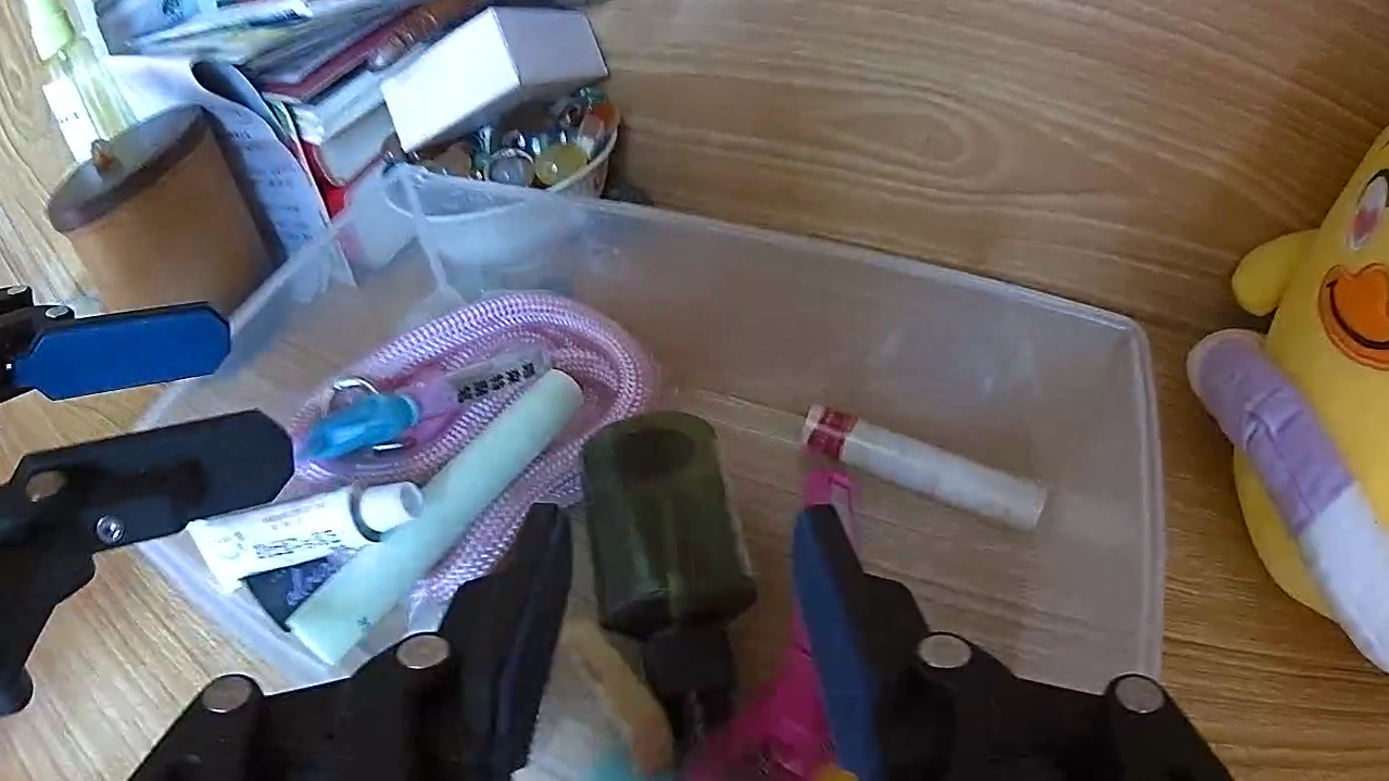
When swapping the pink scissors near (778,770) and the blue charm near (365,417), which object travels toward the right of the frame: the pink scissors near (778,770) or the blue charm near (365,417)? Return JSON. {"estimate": "the blue charm"}
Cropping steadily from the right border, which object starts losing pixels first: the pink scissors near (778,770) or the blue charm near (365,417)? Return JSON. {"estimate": "the pink scissors"}
